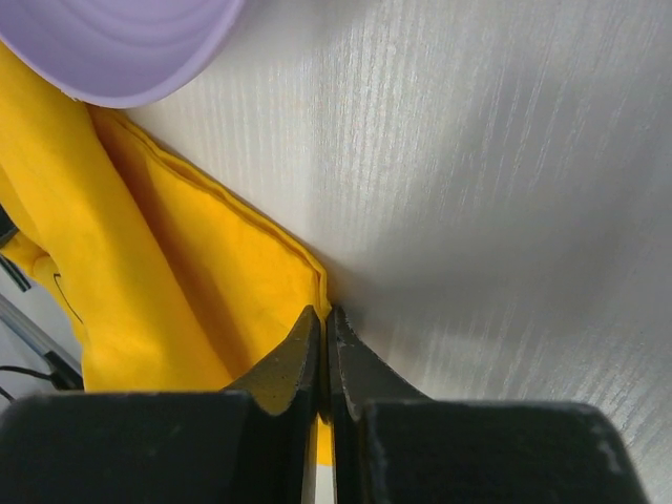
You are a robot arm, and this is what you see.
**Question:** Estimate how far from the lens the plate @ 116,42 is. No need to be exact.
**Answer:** 139 millimeters

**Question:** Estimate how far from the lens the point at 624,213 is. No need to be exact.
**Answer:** 82 millimeters

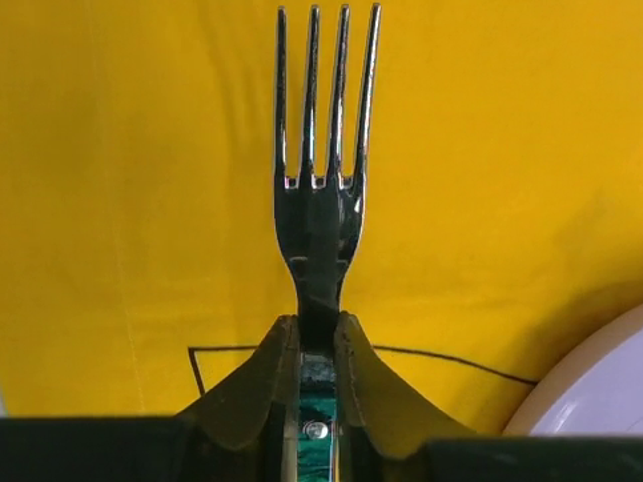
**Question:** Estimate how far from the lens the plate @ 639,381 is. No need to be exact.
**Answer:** 221 millimeters

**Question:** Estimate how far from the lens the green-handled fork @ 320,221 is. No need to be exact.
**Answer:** 128 millimeters

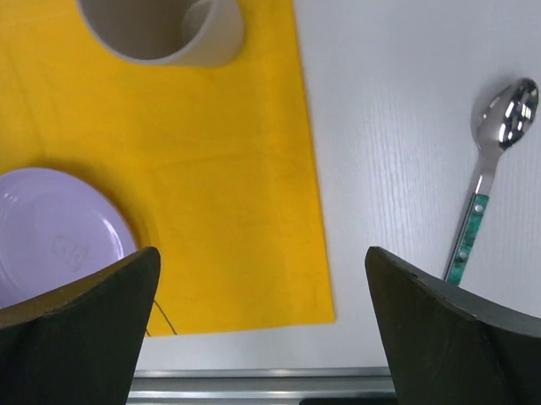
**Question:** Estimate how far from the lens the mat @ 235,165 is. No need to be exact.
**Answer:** 339 millimeters

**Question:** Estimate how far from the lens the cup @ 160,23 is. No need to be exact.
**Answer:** 280 millimeters

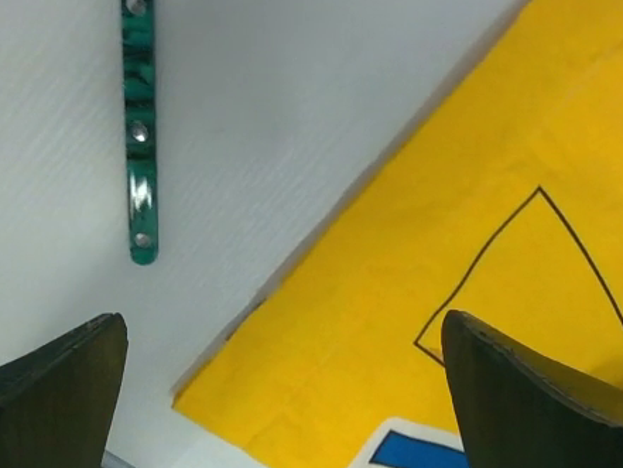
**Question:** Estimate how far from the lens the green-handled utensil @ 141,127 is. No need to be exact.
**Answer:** 216 millimeters

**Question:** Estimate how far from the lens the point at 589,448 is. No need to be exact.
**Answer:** 78 millimeters

